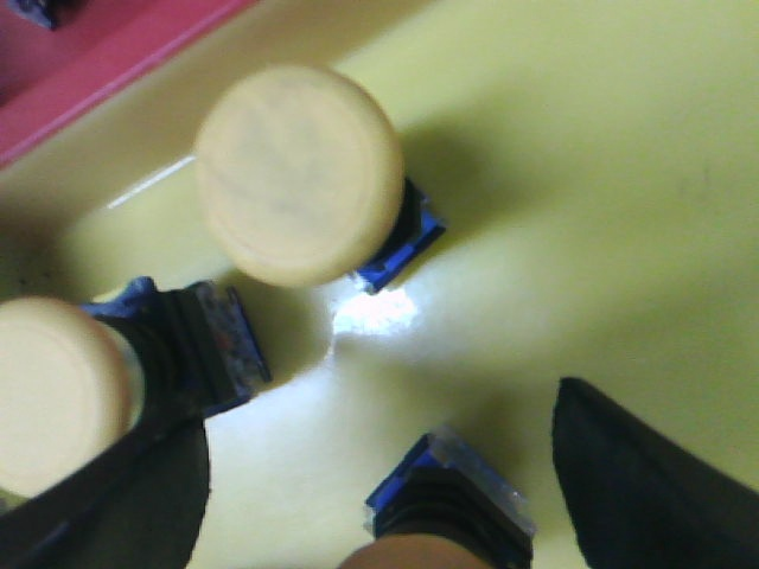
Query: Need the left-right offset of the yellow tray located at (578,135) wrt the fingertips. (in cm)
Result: right 5.4
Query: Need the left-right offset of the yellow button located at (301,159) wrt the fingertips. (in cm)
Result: left 1.6
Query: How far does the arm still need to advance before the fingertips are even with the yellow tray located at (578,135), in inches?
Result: 2.8
